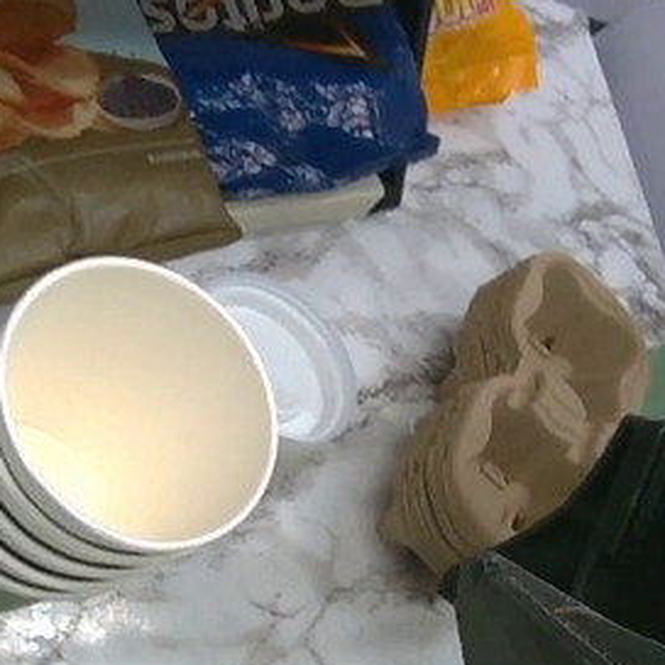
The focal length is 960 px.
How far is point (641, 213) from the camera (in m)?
0.809
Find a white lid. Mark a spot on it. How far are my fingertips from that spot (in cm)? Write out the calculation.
Where the fingertips would meet: at (185, 577), depth ≈ 14.9 cm
White lid: at (304, 358), depth ≈ 48.0 cm
Ahead = object depth - fingertip depth = 48.0 - 14.9 = 33.1 cm
Right of the fingertips ≈ 4.5 cm
Down from the fingertips ≈ -6.8 cm
Straight-line distance = √(ahead² + right² + down²) = √(33.1² + 4.5² + (-6.8)²) = 34.1 cm
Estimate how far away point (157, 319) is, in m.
0.300
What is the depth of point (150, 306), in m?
0.297
